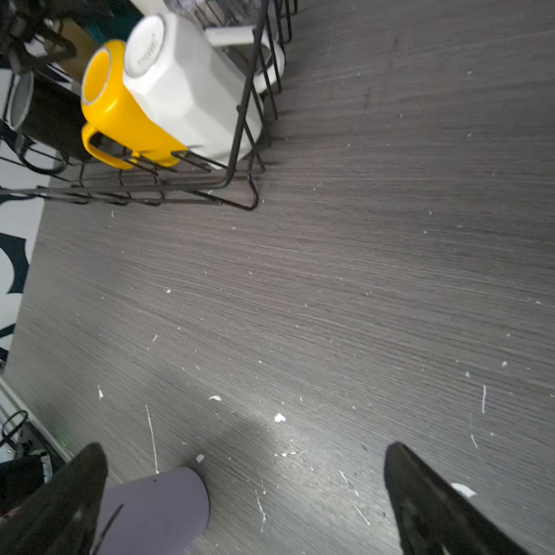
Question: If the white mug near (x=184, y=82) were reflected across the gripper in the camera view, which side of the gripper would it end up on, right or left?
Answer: right

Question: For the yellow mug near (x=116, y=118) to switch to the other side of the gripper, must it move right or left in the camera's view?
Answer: right

